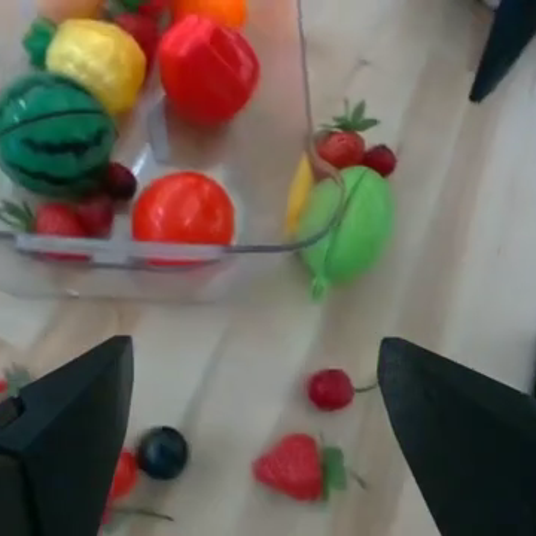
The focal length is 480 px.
**In a selfie-style mirrored version of this photo, is the striped melon on the left side?**
No

**If the left and right halves of the photo were swapped, would the striped melon end up in the left half?**
No

**If you were aiming the camera, would you swing it right or left to put the yellow fruit located at column 96, row 63 dead centre?**
Left

